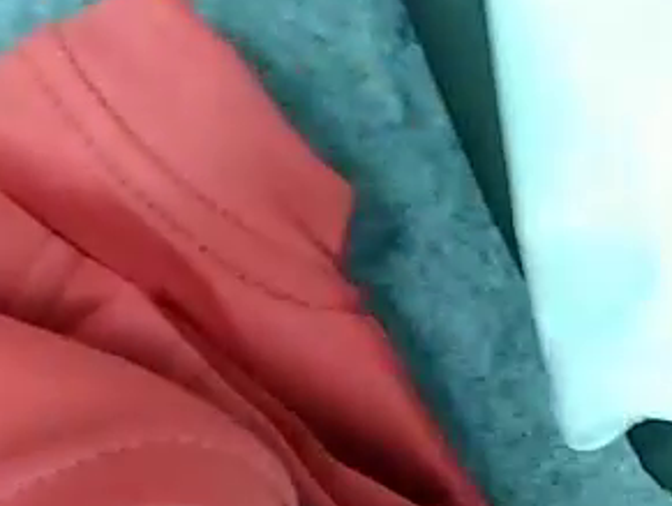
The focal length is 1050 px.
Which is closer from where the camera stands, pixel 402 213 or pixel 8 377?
pixel 8 377

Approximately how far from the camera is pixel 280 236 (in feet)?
0.564

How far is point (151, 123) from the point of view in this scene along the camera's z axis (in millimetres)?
171

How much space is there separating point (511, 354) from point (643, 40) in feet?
0.211

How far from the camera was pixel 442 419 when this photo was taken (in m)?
0.195

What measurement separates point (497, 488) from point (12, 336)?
0.099 m

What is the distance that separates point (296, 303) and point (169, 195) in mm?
27

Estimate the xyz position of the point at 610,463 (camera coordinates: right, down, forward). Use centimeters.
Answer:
(5.2, 4.0, 19.9)

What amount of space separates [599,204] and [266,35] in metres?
0.073

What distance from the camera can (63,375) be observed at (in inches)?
5.30

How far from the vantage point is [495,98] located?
168mm

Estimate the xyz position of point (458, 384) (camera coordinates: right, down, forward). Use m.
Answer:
(0.023, 0.025, 0.196)

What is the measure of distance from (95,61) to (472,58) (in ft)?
0.197

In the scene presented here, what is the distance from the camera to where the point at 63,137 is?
16.8cm

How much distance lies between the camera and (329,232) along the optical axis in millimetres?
175

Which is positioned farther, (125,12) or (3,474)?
(125,12)

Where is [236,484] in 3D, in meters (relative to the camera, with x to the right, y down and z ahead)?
(-0.012, 0.028, 0.123)

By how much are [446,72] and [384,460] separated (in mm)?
64

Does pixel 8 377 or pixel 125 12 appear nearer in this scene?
pixel 8 377

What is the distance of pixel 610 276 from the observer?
154 millimetres

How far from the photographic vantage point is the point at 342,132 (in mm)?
195
